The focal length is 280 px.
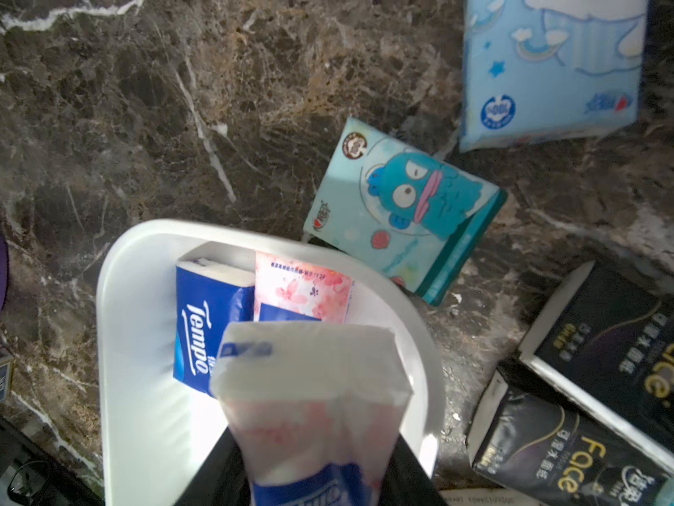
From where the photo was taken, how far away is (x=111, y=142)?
0.192 metres

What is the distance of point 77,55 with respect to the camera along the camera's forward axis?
0.615 ft

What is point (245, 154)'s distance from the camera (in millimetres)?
170

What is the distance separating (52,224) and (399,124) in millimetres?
291

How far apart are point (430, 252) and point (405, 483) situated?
83 mm

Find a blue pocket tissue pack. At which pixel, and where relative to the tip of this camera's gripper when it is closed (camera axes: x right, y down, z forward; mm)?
[204, 334], offset (-65, -10, 58)

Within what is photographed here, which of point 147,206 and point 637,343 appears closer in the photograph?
point 637,343

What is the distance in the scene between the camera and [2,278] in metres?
0.241

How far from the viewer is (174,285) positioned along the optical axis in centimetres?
15.3

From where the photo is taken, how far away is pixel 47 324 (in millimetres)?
244

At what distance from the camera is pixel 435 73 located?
0.464 ft

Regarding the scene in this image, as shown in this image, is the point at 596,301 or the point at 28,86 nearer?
the point at 596,301

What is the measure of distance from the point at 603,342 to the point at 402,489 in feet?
0.349

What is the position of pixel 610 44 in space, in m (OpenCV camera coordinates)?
(0.088, -0.064, 0.105)

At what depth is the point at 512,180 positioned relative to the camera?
142mm

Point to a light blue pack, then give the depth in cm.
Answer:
(550, 66), 10.9 cm

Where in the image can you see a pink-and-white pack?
(310,384)

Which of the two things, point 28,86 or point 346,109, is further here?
point 28,86

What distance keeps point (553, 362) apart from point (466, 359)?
45 mm

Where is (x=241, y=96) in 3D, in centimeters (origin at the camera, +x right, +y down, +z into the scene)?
(-5.7, -8.6, 16.5)
